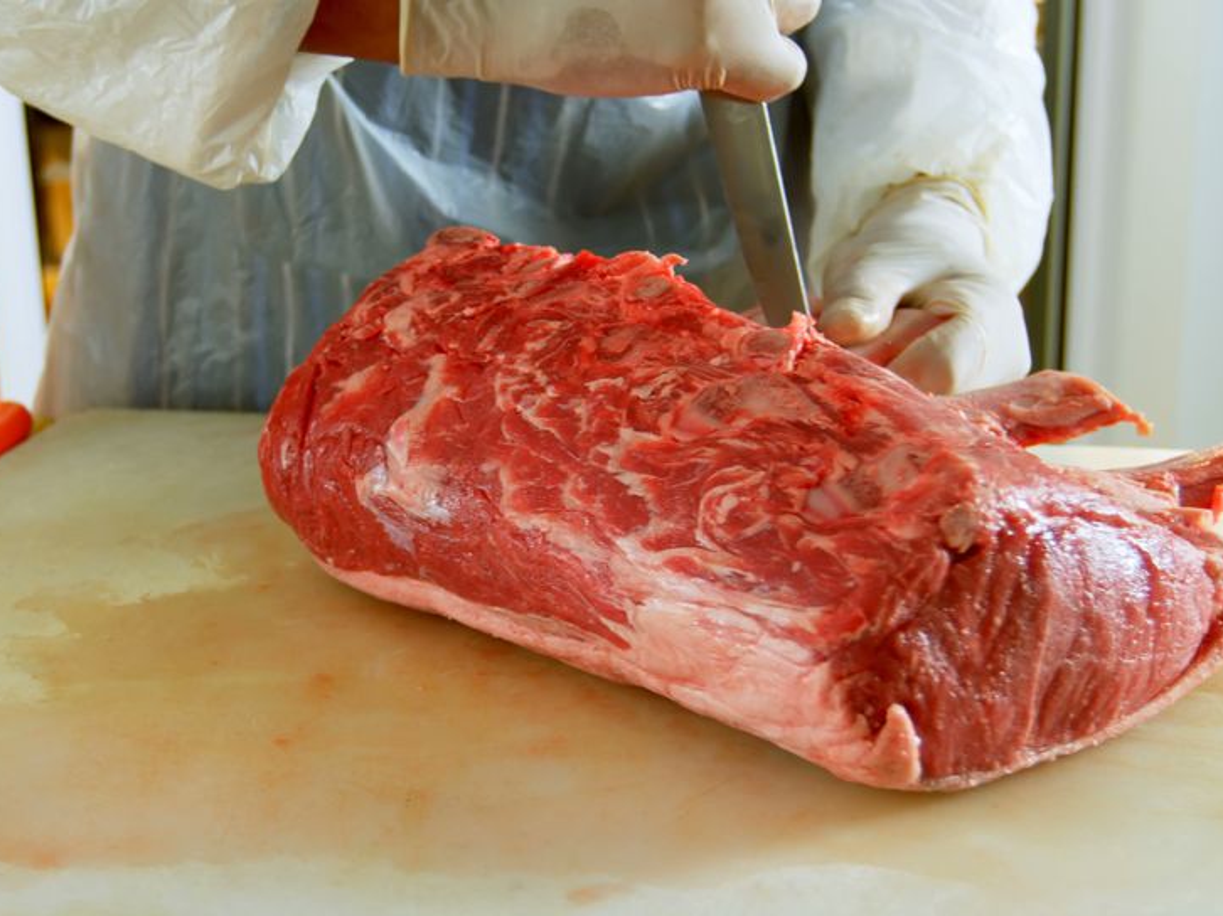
Prompt: How far off is the apron @ 359,221 from whoever took this picture, in mm? A rough figure will do. Return JSON.
Response: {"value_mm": 1206}

Prompt: checking depth order, the knife @ 757,202 or the raw meat @ 762,511 nearer the camera? Return JSON.
Response: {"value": "raw meat"}

Prompt: Compute the norm of the vector from the point at 1176,46 to the raw meat @ 762,511. Measure in mm. A rough figure will do. Return JSON.
Response: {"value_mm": 702}

Prompt: Checking: how far is the latex glove @ 925,293 from my camera right now, in mm? A rough figure will do. Return JSON.
Response: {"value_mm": 1047}

